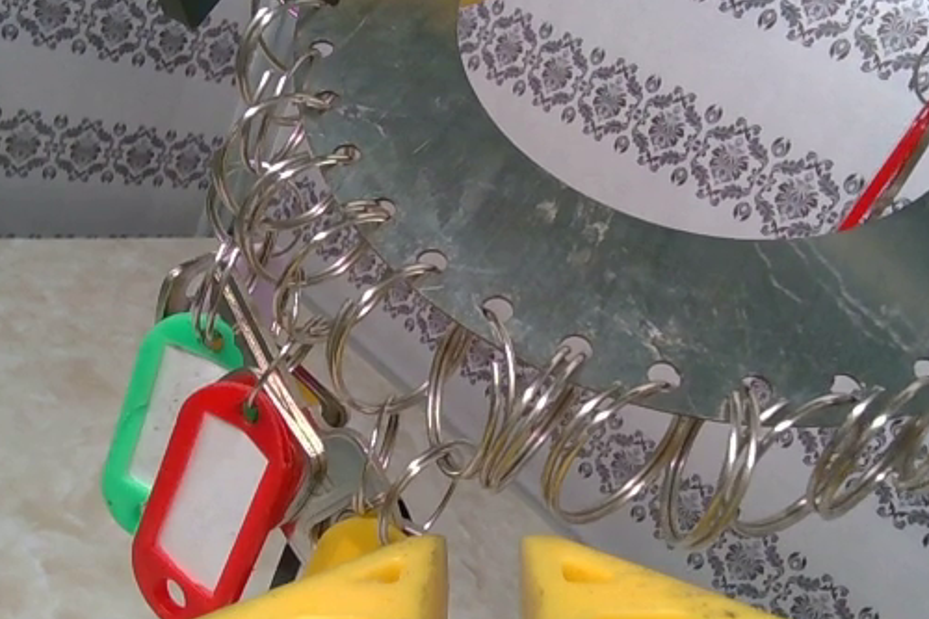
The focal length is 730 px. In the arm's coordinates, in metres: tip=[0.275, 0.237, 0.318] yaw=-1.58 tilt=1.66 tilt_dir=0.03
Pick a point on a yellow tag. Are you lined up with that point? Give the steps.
Yellow tag: pixel (339, 543)
Spot straight below the gripper: below the picture
Error right in the picture ≈ -0.017 m
Error up in the picture ≈ 0.012 m
Picture right, in the arm's axes = (cos(yaw), sin(yaw)) = (cos(-1.58), sin(-1.58)) = (-0.009, -1.000)
Picture up, in the arm's axes = (-sin(yaw), cos(yaw)) = (1.000, -0.009)
Move = error right * picture right + error up * picture up = -0.017 * (-0.009, -1.000) + 0.012 * (1.000, -0.009) = (0.012, 0.017) m
Target = tip + move = (0.275, 0.237) + (0.012, 0.017) = (0.287, 0.254) m
Distance to move = sqrt(0.012^2 + 0.017^2) = 0.021 m
Lined up (within 0.02 m)? 0.021 >= 0.02, so no
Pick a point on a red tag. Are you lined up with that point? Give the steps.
Red tag: pixel (218, 491)
Spot straight below the gripper: below the picture
Error right in the picture ≈ -0.037 m
Error up in the picture ≈ 0.023 m
Picture right, in the arm's axes = (cos(yaw), sin(yaw)) = (cos(-1.58), sin(-1.58)) = (-0.009, -1.000)
Picture up, in the arm's axes = (-sin(yaw), cos(yaw)) = (1.000, -0.009)
Move = error right * picture right + error up * picture up = -0.037 * (-0.009, -1.000) + 0.023 * (1.000, -0.009) = (0.023, 0.037) m
Target = tip + move = (0.275, 0.237) + (0.023, 0.037) = (0.298, 0.274) m
Distance to move = sqrt(0.023^2 + 0.037^2) = 0.044 m
Lined up (within 0.02 m)? 0.044 >= 0.02, so no
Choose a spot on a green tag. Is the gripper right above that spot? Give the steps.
Green tag: pixel (147, 417)
Spot straight below the gripper: below the picture
Error right in the picture ≈ -0.053 m
Error up in the picture ≈ 0.034 m
Picture right, in the arm's axes = (cos(yaw), sin(yaw)) = (cos(-1.58), sin(-1.58)) = (-0.009, -1.000)
Picture up, in the arm's axes = (-sin(yaw), cos(yaw)) = (1.000, -0.009)
Move = error right * picture right + error up * picture up = -0.053 * (-0.009, -1.000) + 0.034 * (1.000, -0.009) = (0.034, 0.053) m
Target = tip + move = (0.275, 0.237) + (0.034, 0.053) = (0.309, 0.290) m
Distance to move = sqrt(0.034^2 + 0.053^2) = 0.063 m
Lined up (within 0.02 m)? 0.063 >= 0.02, so no
